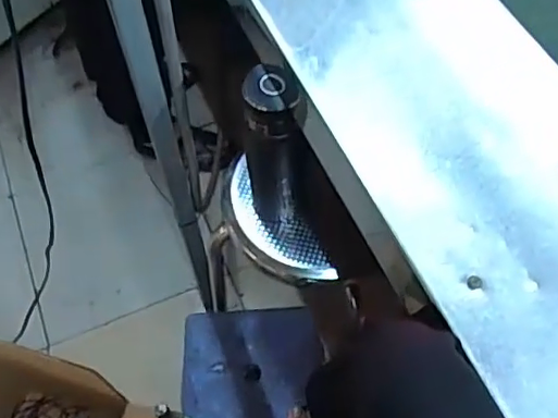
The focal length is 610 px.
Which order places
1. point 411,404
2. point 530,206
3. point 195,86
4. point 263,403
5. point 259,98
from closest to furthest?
point 411,404, point 530,206, point 259,98, point 263,403, point 195,86

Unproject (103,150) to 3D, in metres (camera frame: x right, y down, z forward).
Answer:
(-0.413, -0.137, 1.448)

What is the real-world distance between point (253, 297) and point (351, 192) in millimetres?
782

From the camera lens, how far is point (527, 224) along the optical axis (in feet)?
1.668

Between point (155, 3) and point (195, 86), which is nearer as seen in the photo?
point (155, 3)

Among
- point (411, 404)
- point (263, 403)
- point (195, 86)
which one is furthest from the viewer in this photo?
point (195, 86)

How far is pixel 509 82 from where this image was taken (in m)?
0.567

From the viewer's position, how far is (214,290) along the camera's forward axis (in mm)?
1031

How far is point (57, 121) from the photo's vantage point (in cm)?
154.9

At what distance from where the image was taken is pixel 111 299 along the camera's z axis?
1.326 meters

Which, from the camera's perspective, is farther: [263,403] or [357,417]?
[263,403]

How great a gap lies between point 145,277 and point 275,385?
52.5 cm

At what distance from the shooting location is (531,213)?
0.512 meters

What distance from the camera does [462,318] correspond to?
46.0cm

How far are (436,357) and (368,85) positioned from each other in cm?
27.0

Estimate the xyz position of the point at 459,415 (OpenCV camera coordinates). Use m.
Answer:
(0.121, 0.138, 0.411)

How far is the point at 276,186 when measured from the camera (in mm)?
791

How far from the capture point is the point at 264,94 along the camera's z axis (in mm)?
657

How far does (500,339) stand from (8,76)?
147.0cm

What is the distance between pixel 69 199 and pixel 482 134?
994 millimetres

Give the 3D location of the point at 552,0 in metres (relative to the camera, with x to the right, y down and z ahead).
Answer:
(0.302, -0.230, 0.682)

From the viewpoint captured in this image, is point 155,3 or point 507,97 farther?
point 155,3

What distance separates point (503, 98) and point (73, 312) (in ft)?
3.304
